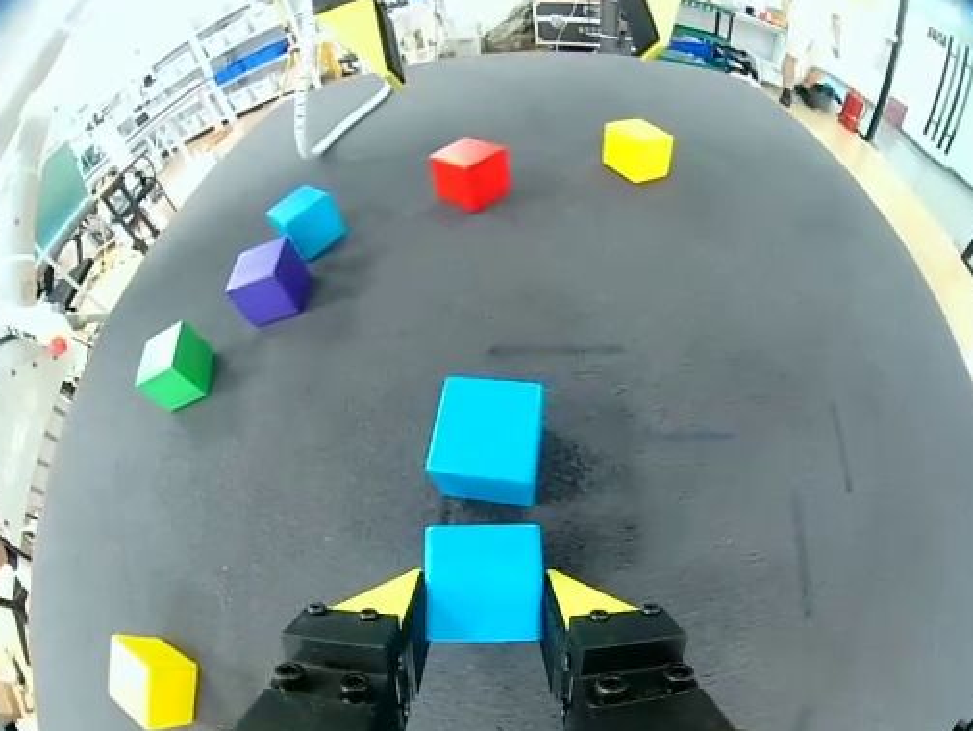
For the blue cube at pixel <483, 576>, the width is 0.028 m.
